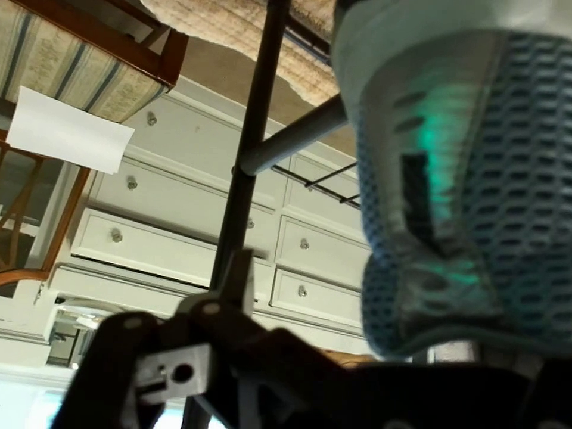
Which of the spot at pixel (44, 165) and the rack post at pixel (249, 148) is the camera farther from?
=> the spot at pixel (44, 165)
Camera-to-spot at pixel (58, 235) range, in metres?
=> 1.29m
The spot at pixel (270, 201) vs the spot at pixel (83, 215): how much deeper into the scene is the first, in metres?
=> 0.41m
At what distance from the camera does the spot at pixel (138, 37) appear, in metres?
=> 1.23m
